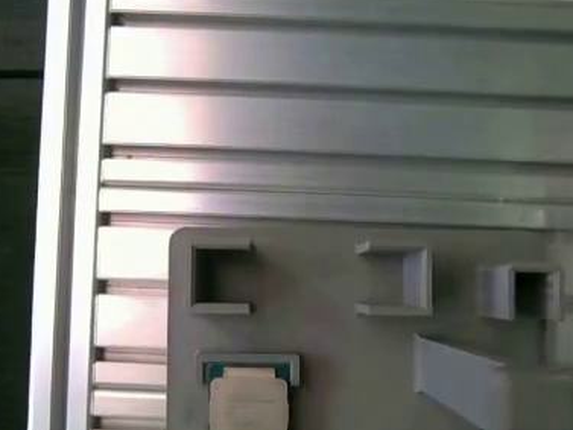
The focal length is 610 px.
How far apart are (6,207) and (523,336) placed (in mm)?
1095

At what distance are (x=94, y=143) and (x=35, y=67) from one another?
0.987 metres

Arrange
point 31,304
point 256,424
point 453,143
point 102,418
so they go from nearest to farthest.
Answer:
point 256,424
point 102,418
point 453,143
point 31,304

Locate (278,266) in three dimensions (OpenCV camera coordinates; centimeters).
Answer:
(-0.5, 3.0, 34.7)

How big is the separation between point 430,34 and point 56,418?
1.045 ft

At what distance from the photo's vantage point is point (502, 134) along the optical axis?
0.369 meters

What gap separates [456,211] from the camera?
362 millimetres

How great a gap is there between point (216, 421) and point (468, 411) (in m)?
0.134

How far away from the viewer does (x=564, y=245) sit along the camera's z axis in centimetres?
36.4

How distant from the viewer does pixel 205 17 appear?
0.370 m

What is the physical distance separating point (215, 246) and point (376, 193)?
107 millimetres

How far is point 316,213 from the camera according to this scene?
14.10 inches

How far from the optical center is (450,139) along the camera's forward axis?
0.367 m

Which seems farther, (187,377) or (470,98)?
(470,98)

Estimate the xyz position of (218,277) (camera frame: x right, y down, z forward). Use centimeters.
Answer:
(-3.9, 3.6, 34.5)

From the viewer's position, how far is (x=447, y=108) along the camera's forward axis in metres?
0.369

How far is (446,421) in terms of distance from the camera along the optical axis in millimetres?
342

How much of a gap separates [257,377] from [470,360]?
0.117 meters

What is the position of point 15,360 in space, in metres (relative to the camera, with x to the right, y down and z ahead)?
(-0.537, 0.289, 1.149)

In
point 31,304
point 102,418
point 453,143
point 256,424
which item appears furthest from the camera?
point 31,304

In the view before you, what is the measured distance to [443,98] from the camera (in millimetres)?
373

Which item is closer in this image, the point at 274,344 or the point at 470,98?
the point at 274,344

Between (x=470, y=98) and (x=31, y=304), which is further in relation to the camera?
(x=31, y=304)
